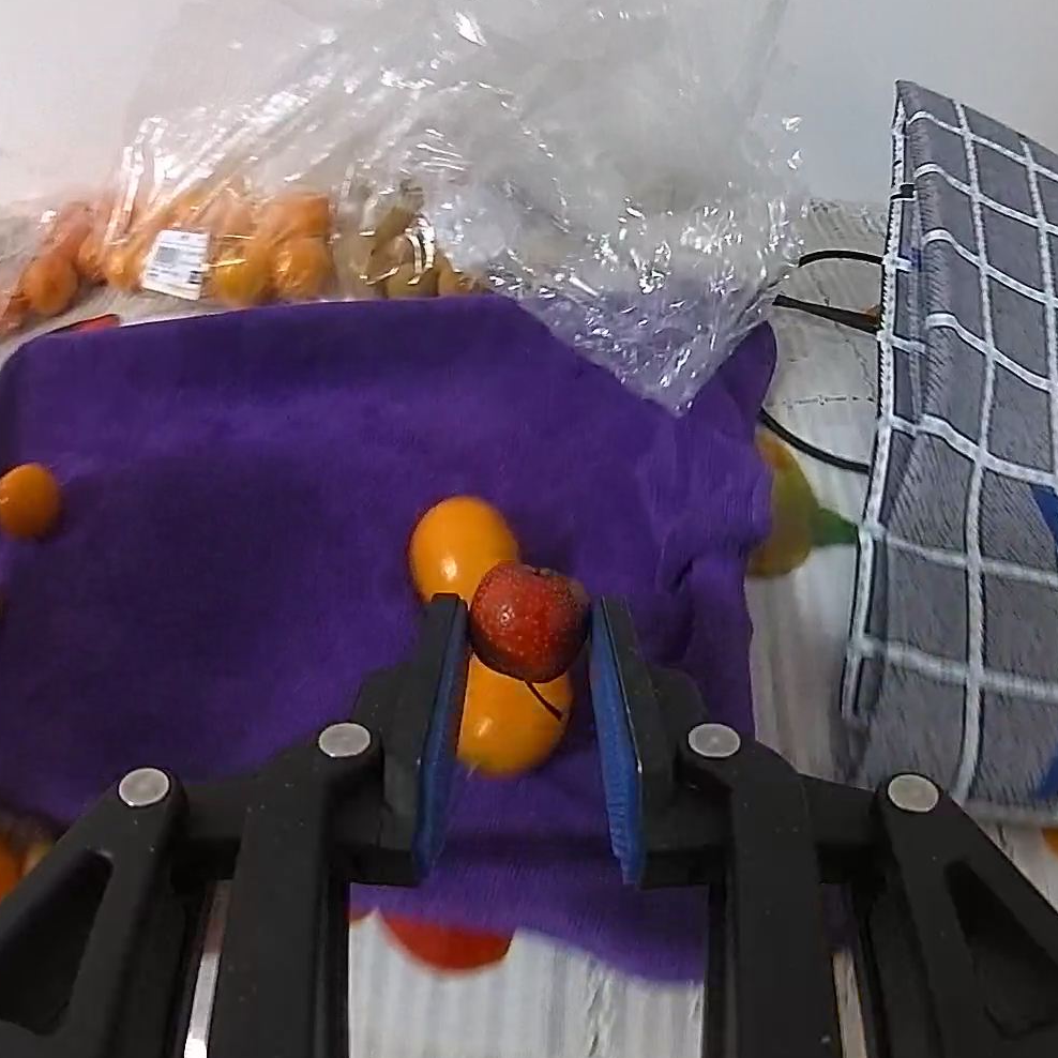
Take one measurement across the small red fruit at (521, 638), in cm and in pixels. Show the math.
True span ≈ 2.0 cm
Edge pixels: (512, 677), (539, 569)
Apparent span = √((539 - 512)² + (677 - 569)²) = 111 px
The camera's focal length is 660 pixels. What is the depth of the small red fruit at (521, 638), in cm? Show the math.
Distance from the camera = focal length × true span / apparent span = 660 × 2.0 / 111 = 11.9 cm
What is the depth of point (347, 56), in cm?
30.1
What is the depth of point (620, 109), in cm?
22.5
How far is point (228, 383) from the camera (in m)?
0.27
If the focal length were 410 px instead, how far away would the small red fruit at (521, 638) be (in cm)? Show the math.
Distance from the camera = focal length × true span / apparent span = 410 × 2.0 / 111 = 7.4 cm
